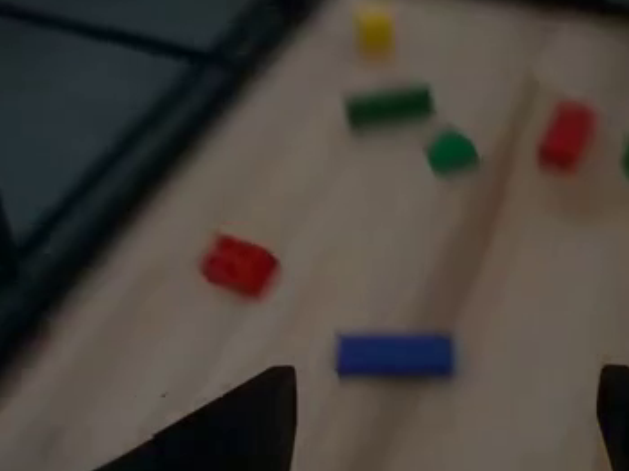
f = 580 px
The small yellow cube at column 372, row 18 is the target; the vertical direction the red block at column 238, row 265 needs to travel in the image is up.
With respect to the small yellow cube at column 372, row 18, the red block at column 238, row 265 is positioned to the left in the frame.
